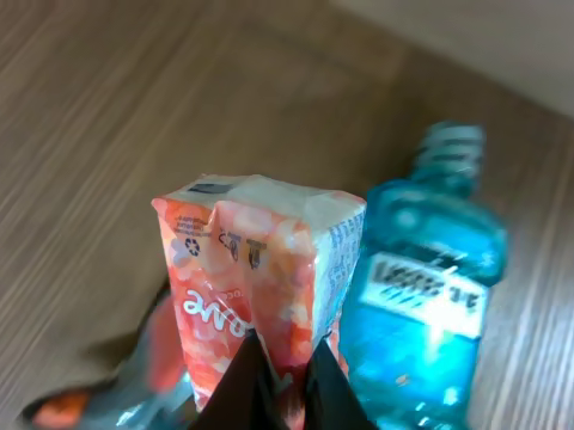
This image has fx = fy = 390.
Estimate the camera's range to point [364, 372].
~16.7 cm
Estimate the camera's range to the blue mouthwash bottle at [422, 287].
~17.3 cm
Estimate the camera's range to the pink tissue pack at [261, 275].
~8.2 cm
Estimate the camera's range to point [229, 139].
~22.1 cm
